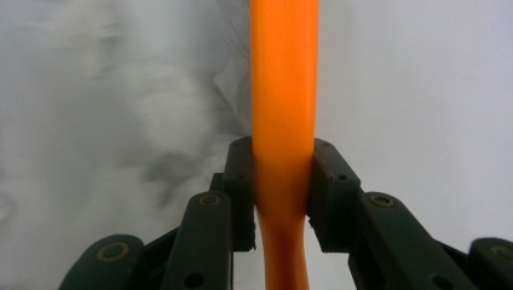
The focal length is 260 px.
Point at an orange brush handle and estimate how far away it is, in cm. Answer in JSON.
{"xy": [283, 18], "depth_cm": 7.7}
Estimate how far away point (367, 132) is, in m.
0.17
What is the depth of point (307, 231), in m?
0.17
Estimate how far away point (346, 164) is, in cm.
8.4
